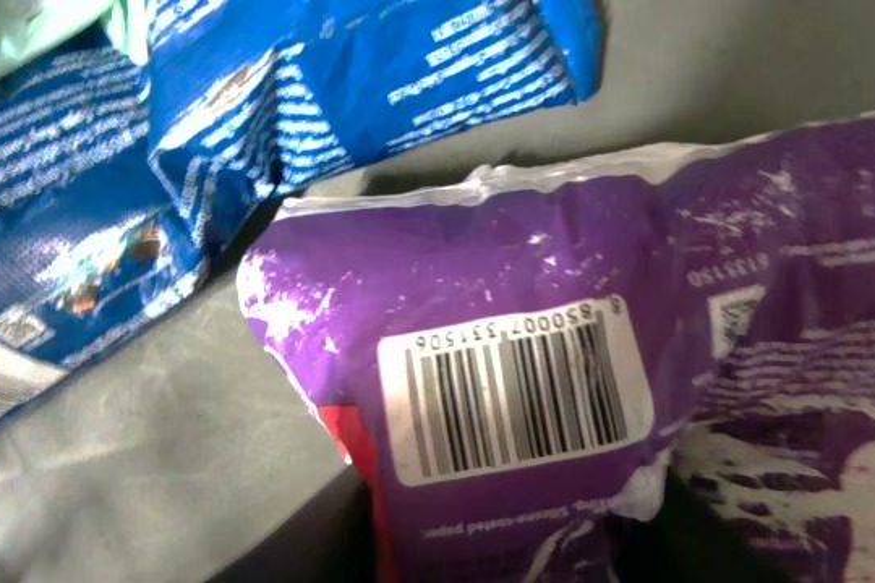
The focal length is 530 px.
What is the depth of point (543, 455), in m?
0.064
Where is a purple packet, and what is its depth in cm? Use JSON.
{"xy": [715, 308], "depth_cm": 6.9}
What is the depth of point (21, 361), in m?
0.092
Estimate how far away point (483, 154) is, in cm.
11.4
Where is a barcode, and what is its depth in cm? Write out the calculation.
Position in the image: (517, 389)
Opposite edges: (387, 413), (641, 368)
Span in the image = √((641 - 387)² + (413 - 368)²) = 258 px
Physical span ≈ 3.2 cm
Depth = focal length × physical span / span in the image = 530 × 3.2 / 258 = 6.6 cm
